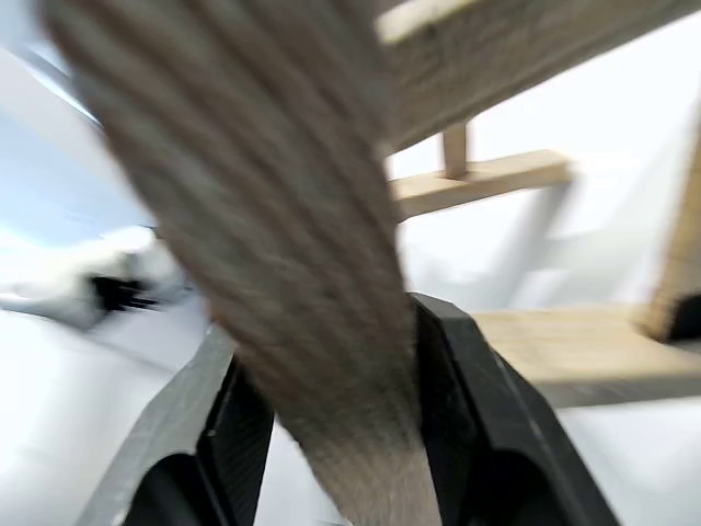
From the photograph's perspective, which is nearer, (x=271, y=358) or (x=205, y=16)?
(x=205, y=16)

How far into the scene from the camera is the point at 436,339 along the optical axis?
64 mm

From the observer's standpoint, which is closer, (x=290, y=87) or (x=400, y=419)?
(x=290, y=87)

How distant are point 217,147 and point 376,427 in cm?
6.1

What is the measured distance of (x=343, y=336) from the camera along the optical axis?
6.2cm

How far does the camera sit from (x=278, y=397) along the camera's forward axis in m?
0.06

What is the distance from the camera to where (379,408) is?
70 mm

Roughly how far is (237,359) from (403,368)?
0.03 metres

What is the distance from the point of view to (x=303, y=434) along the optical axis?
6.8cm

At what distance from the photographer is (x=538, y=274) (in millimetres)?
268

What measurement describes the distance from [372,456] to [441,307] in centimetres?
3.7

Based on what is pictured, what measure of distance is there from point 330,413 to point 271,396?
13mm

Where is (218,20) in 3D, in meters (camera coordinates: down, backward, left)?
(-0.032, -0.041, 0.016)

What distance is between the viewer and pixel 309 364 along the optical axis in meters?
0.06

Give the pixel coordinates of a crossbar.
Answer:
(482,182)

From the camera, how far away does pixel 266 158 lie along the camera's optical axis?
1.97 inches

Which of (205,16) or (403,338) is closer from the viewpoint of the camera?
(205,16)

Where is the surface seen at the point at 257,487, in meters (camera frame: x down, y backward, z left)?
(0.041, -0.068, 0.018)
